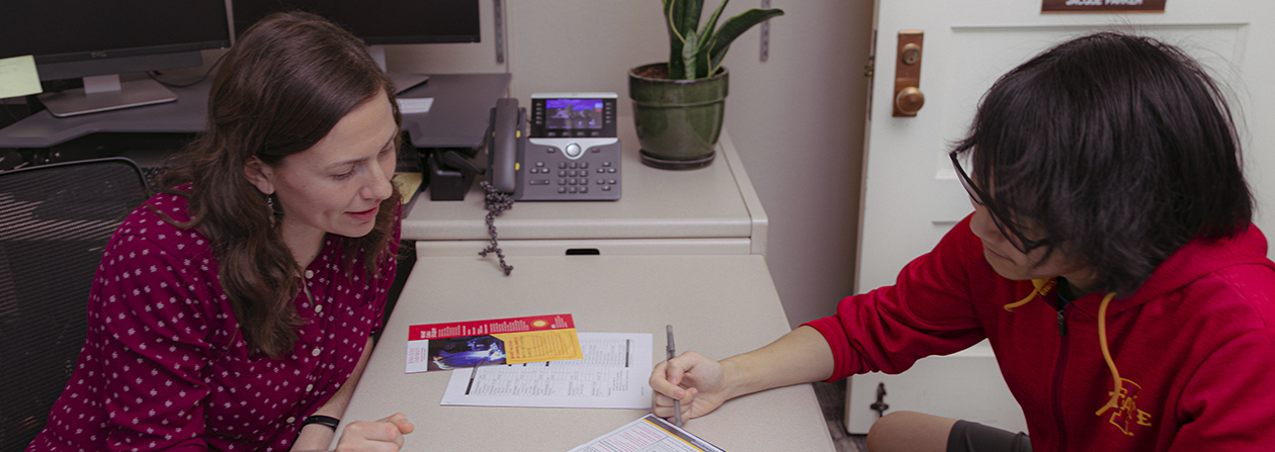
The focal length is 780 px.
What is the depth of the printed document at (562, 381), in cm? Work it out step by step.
Edge pixels: (453, 370), (650, 374)
Physical span across the view ≈ 24.3 cm
Span in the image = √((650 - 453)² + (374 - 370)²) = 197 px
Depth = focal length · physical span / span in the image = 780 · 24.3 / 197 = 96.2 cm
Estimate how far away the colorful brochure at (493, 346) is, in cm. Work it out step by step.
Edge pixels: (406, 350), (576, 335)
Physical span across the view ≈ 23.1 cm
Span in the image = √((576 - 406)² + (350 - 335)²) = 171 px
Depth = focal length · physical span / span in the image = 780 · 23.1 / 171 = 105.4 cm
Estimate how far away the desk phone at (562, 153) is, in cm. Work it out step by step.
Edge pixels: (487, 146), (621, 146)
Physical span across the view ≈ 25.3 cm
Span in the image = 621 - 487 = 134 px
Depth = focal length · physical span / span in the image = 780 · 25.3 / 134 = 147.3 cm
